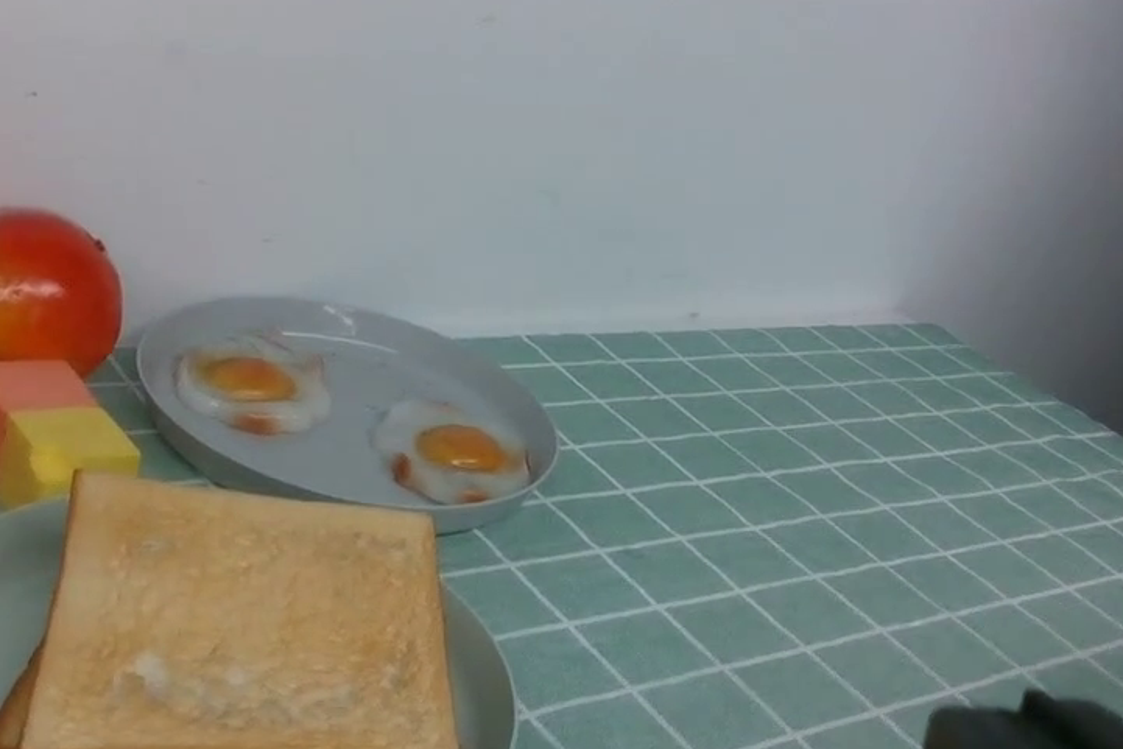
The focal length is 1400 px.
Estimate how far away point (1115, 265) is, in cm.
102.9
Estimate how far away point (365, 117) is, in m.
0.64
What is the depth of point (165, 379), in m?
0.60
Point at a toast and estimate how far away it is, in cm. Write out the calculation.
Location: (243, 653)
Edge pixels: (45, 635), (446, 666)
Apparent size = sqrt((446 - 45)**2 + (666 - 635)**2) = 402 px
Physical size ~ 11.6 cm
Distance = focal length * physical size / apparent size = 1400 * 11.6 / 402 = 40.4 cm
